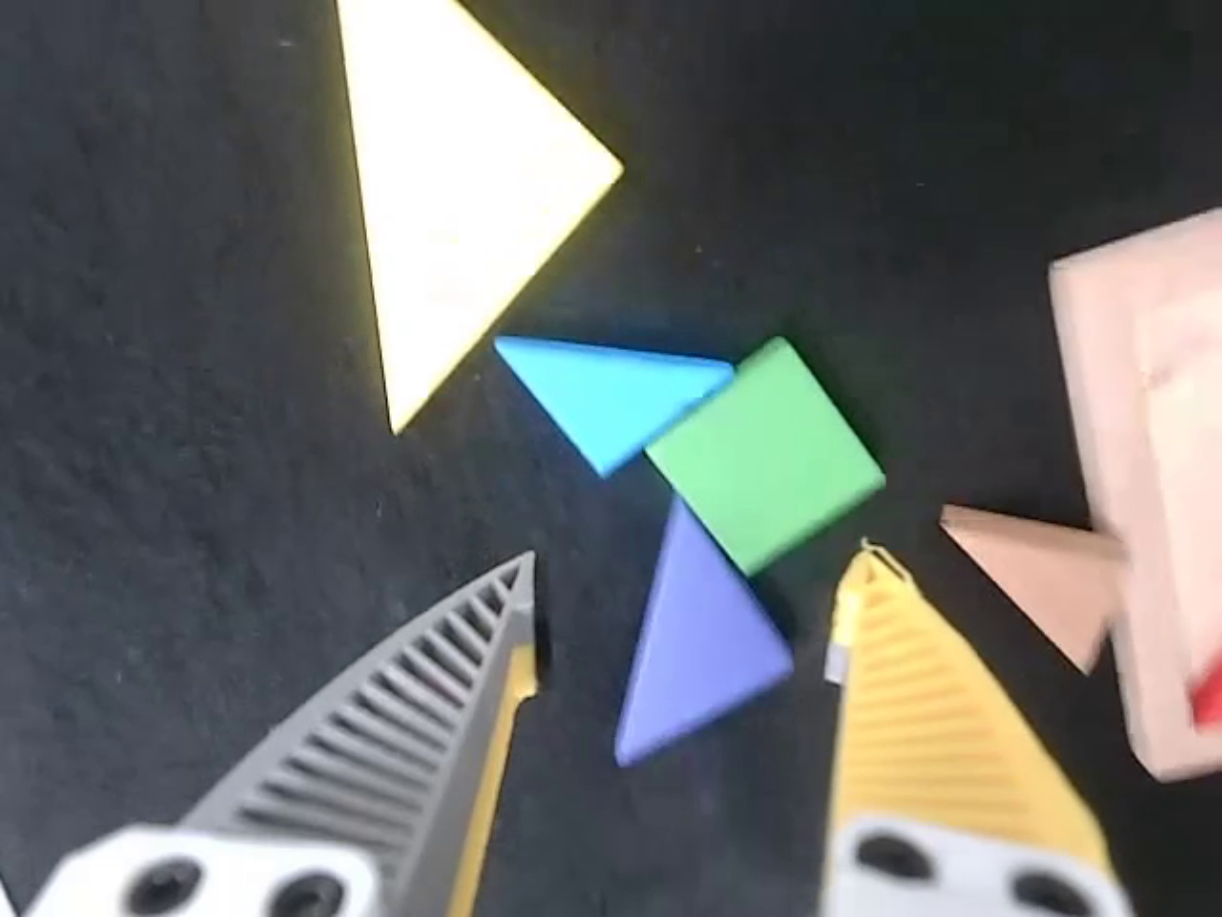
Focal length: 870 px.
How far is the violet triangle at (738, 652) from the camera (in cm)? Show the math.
Real span ≈ 3.2 cm
Opposite edges: (642, 629), (791, 665)
Span in pixels = sqrt((791 - 642)^2 + (665 - 629)^2) = 153 px
Distance = focal length * real span / span in pixels = 870 * 3.2 / 153 = 18.2 cm
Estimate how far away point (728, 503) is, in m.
0.173
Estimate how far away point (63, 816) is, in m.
0.220
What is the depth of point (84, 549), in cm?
19.4
